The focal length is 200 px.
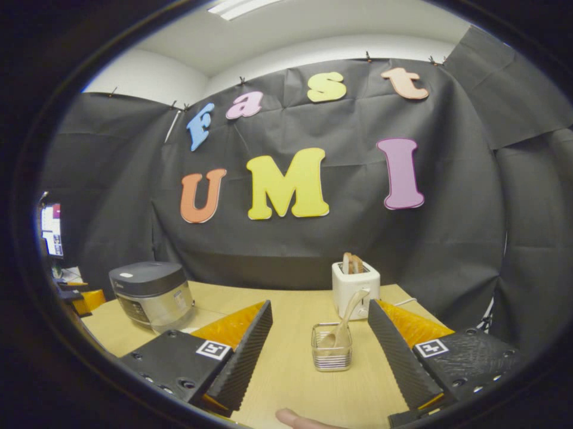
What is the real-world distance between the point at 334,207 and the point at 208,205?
0.618 m

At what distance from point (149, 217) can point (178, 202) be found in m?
0.321

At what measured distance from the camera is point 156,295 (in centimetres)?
35.4

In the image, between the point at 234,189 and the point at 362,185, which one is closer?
the point at 362,185

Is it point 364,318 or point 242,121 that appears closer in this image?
point 364,318

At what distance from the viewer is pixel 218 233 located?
883mm

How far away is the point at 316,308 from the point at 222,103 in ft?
4.598

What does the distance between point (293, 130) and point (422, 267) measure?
33.38 inches

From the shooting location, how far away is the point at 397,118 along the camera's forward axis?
2.105ft

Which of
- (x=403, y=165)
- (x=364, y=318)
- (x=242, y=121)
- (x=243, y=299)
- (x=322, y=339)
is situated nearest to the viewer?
(x=322, y=339)

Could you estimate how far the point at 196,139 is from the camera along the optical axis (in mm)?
1077

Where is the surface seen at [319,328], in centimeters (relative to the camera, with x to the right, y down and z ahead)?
(5.9, 26.1, 33.2)

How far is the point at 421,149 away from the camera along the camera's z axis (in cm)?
58.3

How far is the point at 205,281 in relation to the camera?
2.962 feet

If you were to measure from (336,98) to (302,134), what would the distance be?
0.949 feet

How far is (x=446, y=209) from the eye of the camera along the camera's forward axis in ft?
1.768

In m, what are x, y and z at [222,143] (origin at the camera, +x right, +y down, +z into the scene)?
(-0.361, -0.449, 0.982)

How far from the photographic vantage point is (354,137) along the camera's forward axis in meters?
0.708

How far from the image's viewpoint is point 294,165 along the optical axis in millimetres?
783

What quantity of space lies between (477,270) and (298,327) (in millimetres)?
666

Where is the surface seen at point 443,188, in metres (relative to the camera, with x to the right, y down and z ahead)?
(0.566, -0.128, 0.548)

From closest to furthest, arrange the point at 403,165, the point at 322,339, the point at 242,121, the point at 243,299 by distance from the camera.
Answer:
1. the point at 322,339
2. the point at 403,165
3. the point at 243,299
4. the point at 242,121

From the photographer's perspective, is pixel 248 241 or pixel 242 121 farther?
pixel 242 121
